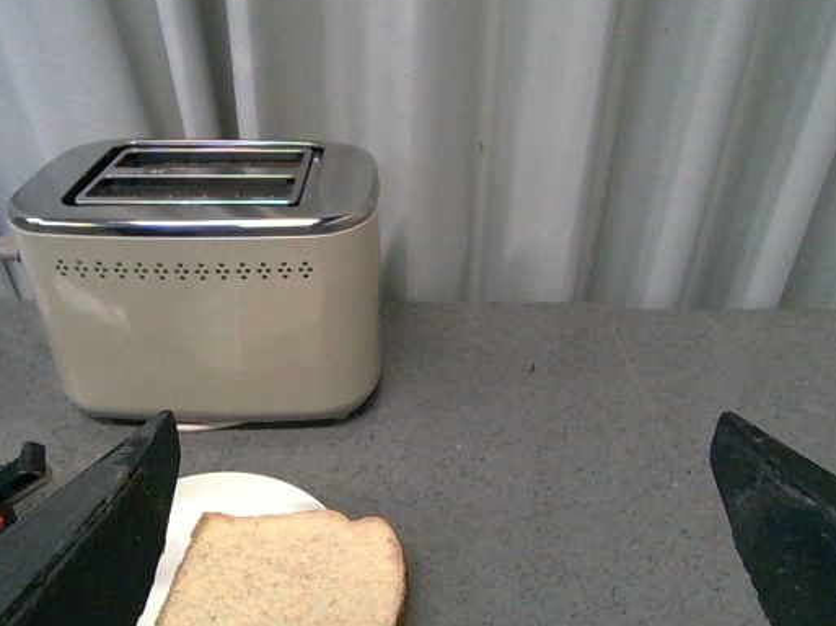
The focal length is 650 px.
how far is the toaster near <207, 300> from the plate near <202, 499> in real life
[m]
0.134 metres.
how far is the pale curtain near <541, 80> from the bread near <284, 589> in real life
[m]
0.452 metres.
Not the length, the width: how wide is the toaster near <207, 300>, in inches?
9.3 inches.
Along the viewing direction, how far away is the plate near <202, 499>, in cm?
43.5 centimetres.
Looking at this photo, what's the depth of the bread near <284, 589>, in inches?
14.2 inches.
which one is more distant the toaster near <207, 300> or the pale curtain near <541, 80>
The pale curtain.
